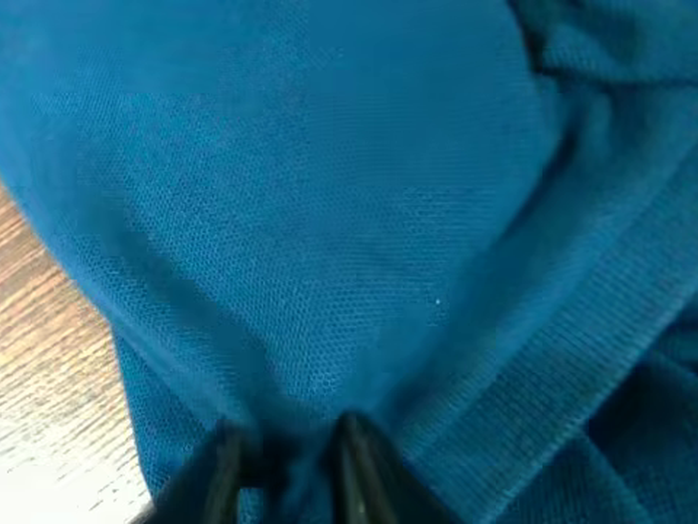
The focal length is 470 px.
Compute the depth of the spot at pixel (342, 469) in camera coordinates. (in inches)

3.4 in.

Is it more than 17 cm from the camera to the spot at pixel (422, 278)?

No.

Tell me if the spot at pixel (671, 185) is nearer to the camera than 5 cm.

No.

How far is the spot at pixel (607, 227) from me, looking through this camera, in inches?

I'd estimate 4.1 in.

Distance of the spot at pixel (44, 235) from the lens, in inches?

Roughly 4.3 in from the viewpoint.

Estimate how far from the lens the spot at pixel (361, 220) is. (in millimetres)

I'd estimate 105 mm.

